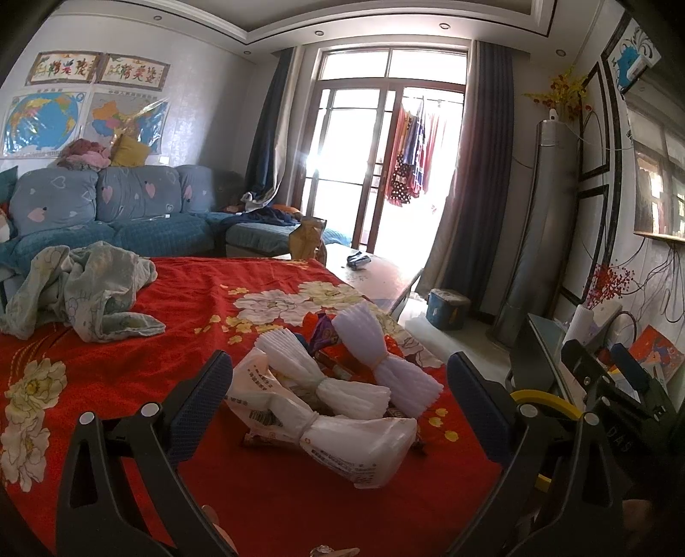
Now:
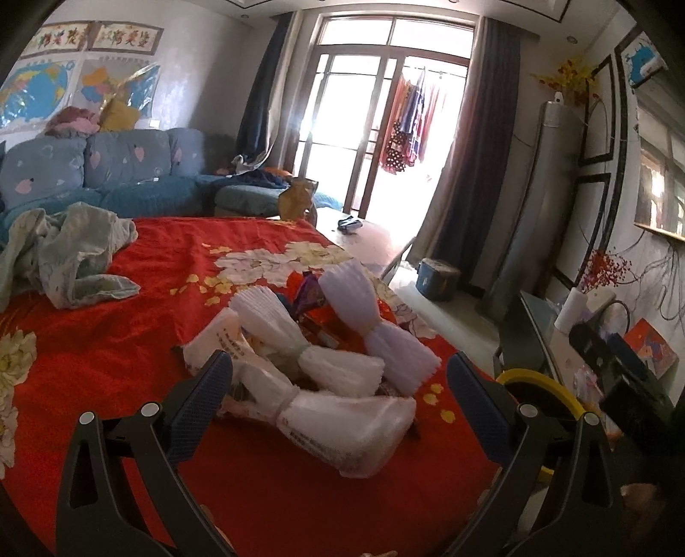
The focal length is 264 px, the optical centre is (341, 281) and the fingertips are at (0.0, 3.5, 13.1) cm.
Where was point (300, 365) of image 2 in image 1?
[318, 395]
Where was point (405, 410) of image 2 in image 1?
[408, 428]
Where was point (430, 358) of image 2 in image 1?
[434, 386]
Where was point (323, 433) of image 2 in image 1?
[339, 449]
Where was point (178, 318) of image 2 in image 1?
[205, 355]
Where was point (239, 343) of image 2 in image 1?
[268, 377]
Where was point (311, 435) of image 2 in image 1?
[329, 452]
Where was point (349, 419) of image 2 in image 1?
[361, 437]
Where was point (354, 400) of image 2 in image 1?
[365, 421]
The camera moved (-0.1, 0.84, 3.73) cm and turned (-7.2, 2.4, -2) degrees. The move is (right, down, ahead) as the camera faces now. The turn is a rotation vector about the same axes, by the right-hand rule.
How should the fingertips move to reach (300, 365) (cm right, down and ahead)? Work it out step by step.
Match in image 1: (318, 395)
Lens distortion: small
With the camera's turn undone = (318, 395) rotated by (7.2, -2.4, 2) degrees = (305, 357)
Shift in y = 357 - 365 = -8 px, too small to triangulate
Depth by eye ≈ 20.3 cm
Right of the camera ≈ -3.3 cm
Down from the camera ≈ 6.8 cm
From the fingertips = (right, down, depth) - fingertips = (-3.3, 6.8, 20.3) - (0.0, 3.5, 13.1) = (-3.3, 3.3, 7.2) cm
Would closing now pinch that exact spot? no
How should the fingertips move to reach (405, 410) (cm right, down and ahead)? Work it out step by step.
Match in image 1: (408, 428)
Lens distortion: too large to triangulate
Depth by eye ≈ 14.7 cm
Right of the camera ≈ 4.0 cm
Down from the camera ≈ 8.1 cm
From the fingertips = (right, down, depth) - fingertips = (4.0, 8.1, 14.7) - (0.0, 3.5, 13.1) = (4.0, 4.6, 1.6) cm
Would closing now pinch that exact spot? no
